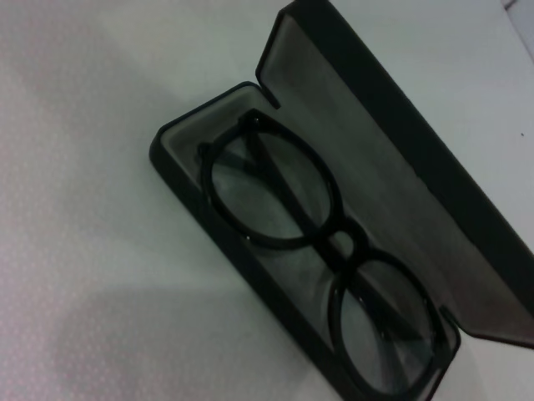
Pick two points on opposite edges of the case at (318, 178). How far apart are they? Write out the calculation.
Real span: about 15.6 cm
Edge pixels: (241, 83), (457, 351)
Apparent span = sqrt((457 - 241)^2 + (351 - 83)^2) = 344 px
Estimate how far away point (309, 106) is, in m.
0.21
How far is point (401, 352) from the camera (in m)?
0.22
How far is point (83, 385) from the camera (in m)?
0.17
